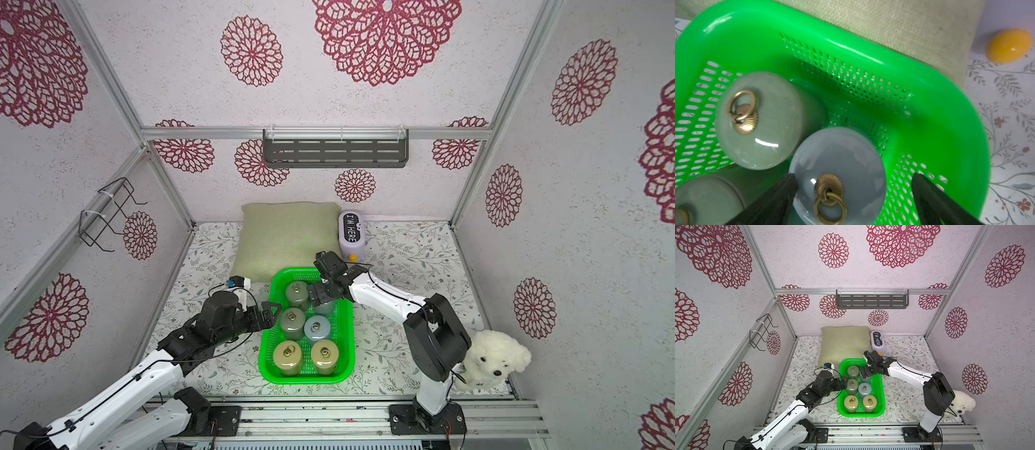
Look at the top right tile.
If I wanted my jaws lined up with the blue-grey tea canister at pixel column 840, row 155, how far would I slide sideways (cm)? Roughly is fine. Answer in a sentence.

The left/right displacement of the blue-grey tea canister at pixel column 840, row 155 relative to the tool tip is 1 cm left.

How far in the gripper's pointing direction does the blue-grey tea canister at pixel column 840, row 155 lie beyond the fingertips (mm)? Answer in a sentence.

The fingertips would come level with the blue-grey tea canister at pixel column 840, row 155 after a forward move of 8 mm.

